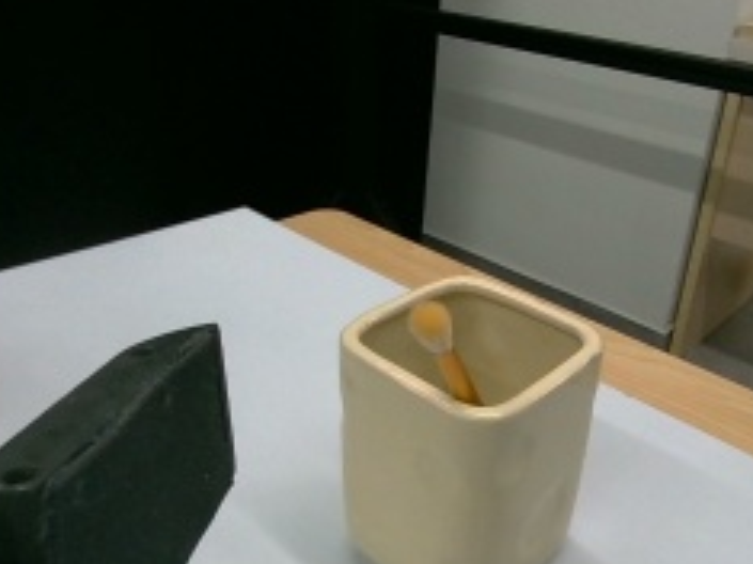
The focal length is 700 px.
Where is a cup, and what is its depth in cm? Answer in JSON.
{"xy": [459, 469], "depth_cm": 22.8}
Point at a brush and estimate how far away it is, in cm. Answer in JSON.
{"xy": [427, 322], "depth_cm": 19.7}
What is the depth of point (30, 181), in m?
1.028
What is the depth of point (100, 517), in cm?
6.5
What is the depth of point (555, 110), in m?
1.582
